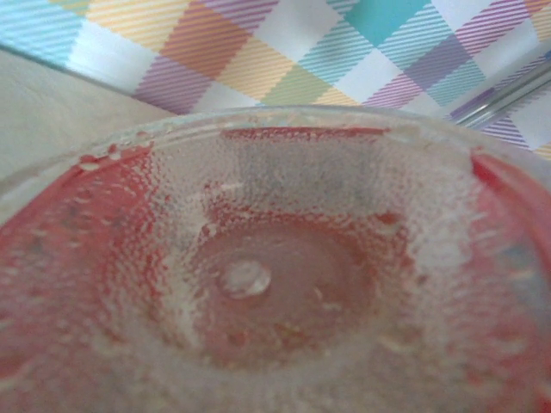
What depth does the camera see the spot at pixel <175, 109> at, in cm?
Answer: It's 52.3 centimeters away.
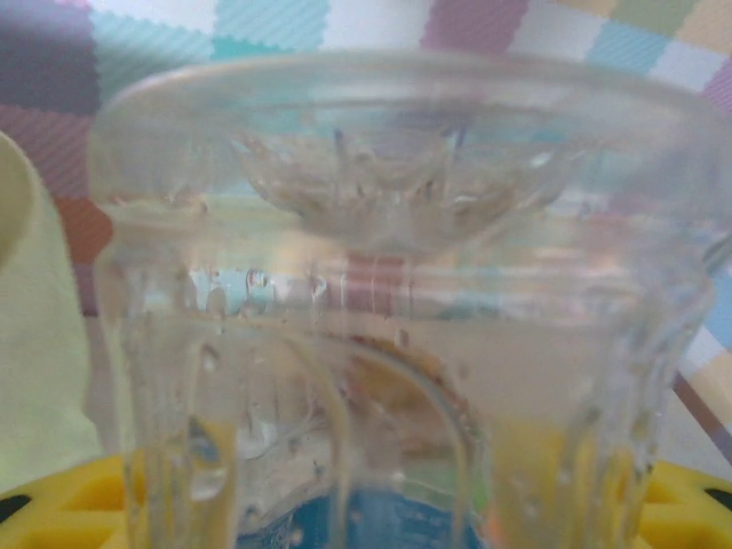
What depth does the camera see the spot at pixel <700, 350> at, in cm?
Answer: It's 75.3 centimeters away.
